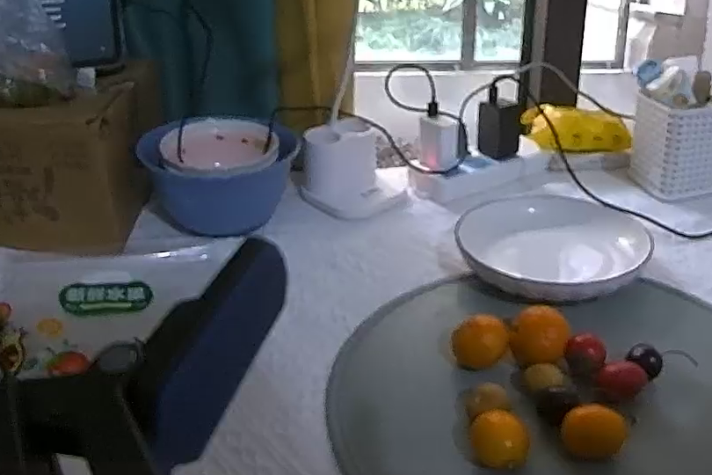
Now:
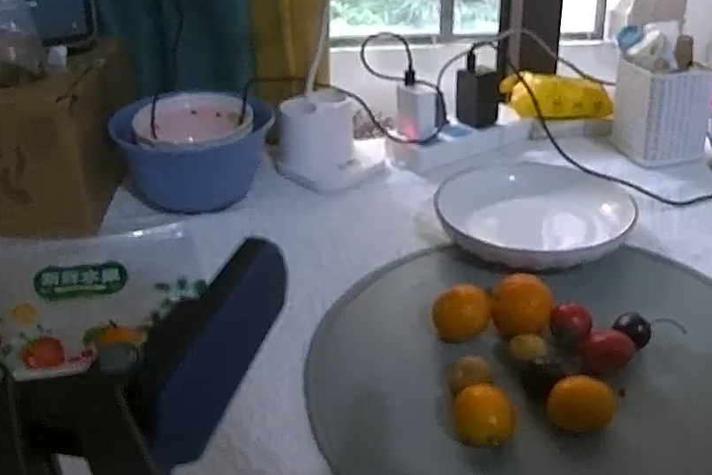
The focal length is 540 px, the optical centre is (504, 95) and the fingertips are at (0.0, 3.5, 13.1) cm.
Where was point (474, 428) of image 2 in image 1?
[490, 452]
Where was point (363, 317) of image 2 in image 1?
[384, 342]
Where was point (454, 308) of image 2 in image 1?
[473, 336]
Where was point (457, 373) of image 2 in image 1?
[475, 399]
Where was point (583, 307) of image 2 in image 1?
[597, 338]
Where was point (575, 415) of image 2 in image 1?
[587, 442]
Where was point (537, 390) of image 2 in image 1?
[551, 417]
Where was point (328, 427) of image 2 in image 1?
[349, 447]
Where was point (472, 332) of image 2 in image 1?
[490, 361]
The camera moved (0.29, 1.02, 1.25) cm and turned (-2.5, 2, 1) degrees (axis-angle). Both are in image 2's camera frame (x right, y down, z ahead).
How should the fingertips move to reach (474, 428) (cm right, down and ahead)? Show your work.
Match in image 1: (490, 452)
Lens distortion: too large to triangulate
Depth ≈ 23.8 cm
Right of the camera ≈ -1.5 cm
Down from the camera ≈ 17.0 cm
From the fingertips = (right, down, depth) - fingertips = (-1.5, 17.0, 23.8) - (0.0, 3.5, 13.1) = (-1.5, 13.5, 10.7) cm
Would closing now pinch that exact spot? no
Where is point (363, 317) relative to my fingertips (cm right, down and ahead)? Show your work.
Match in image 1: (384, 342)
Lens distortion: too large to triangulate
Depth ≈ 34.2 cm
Right of the camera ≈ -9.7 cm
Down from the camera ≈ 15.3 cm
From the fingertips = (right, down, depth) - fingertips = (-9.7, 15.3, 34.2) - (0.0, 3.5, 13.1) = (-9.7, 11.8, 21.1) cm
Would closing now pinch that exact spot? no
